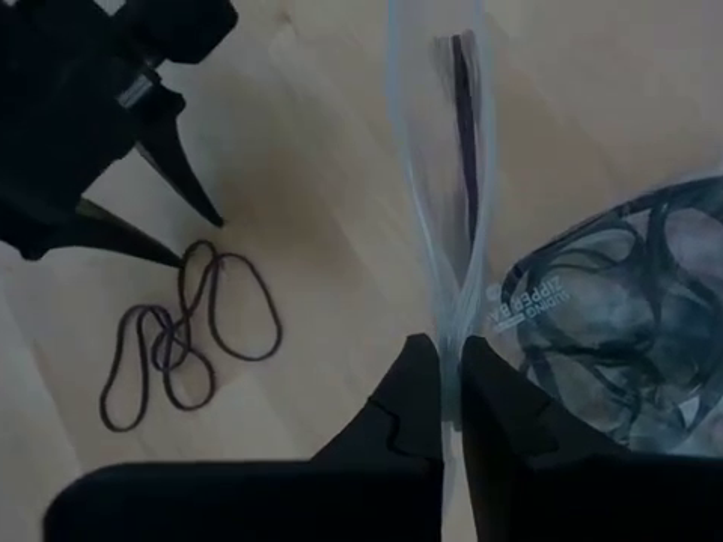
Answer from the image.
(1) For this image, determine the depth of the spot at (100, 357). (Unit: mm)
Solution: It's about 308 mm away.
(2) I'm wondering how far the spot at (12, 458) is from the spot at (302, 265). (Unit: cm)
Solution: Close to 23.0 cm.
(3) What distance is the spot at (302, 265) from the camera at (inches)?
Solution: It's roughly 10.8 in from the lens.
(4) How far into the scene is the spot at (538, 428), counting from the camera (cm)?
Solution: Looks like 6.2 cm.
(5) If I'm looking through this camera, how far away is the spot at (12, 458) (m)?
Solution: It's about 0.322 m away.
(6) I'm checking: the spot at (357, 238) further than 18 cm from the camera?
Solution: yes
